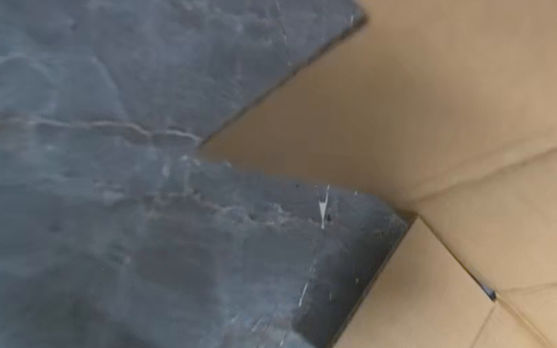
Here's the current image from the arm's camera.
| depth of the surface at (x=247, y=164) | 10.6 centimetres. |
| the surface at (x=283, y=316) camera depth | 11.3 centimetres. |
| closer one (the surface at (x=13, y=300), the surface at (x=357, y=344)) | The surface at (x=13, y=300). |
| depth of the surface at (x=153, y=74) | 10.3 centimetres. |
| estimated depth of the surface at (x=268, y=318) | 11.2 centimetres. |
| the surface at (x=53, y=271) camera depth | 9.9 centimetres. |
